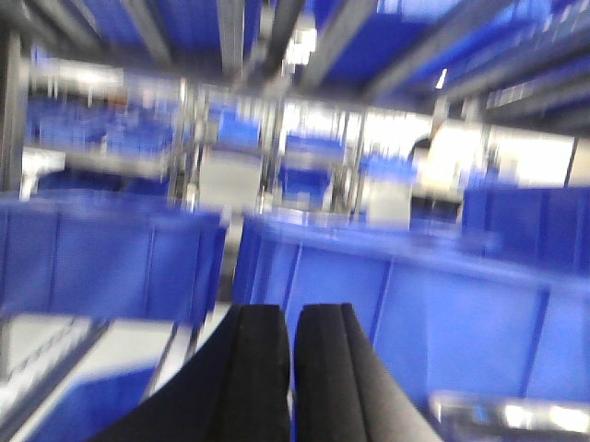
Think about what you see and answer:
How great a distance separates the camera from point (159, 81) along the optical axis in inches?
37.12

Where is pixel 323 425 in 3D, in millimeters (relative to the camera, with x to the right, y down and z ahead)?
(6, 34, 69)

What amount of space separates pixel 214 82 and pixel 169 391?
916 mm

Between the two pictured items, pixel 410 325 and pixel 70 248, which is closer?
pixel 410 325

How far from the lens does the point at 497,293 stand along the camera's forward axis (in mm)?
484

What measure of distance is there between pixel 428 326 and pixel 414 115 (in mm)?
609

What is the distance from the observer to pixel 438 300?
480mm

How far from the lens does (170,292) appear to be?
67.2 cm

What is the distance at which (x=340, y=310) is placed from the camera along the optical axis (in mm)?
104

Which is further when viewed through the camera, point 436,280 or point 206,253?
point 206,253

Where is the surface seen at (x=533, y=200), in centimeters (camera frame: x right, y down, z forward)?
(48.1, -0.1, 88.9)

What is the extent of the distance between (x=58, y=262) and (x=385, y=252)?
0.461 meters

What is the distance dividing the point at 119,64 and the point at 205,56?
179 millimetres

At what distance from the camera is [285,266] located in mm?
470

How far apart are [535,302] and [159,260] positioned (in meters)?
0.482

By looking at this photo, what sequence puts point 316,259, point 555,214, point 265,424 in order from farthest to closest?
point 555,214 → point 316,259 → point 265,424

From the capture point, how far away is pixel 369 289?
474 mm

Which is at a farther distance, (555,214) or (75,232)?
(555,214)

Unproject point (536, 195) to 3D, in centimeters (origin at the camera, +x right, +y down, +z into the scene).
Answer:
(48.6, -1.0, 88.5)

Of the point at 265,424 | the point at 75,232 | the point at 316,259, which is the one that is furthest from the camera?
the point at 75,232

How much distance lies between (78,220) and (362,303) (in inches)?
16.27

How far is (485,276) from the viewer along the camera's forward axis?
18.81 inches

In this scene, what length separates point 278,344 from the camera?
9.2 cm
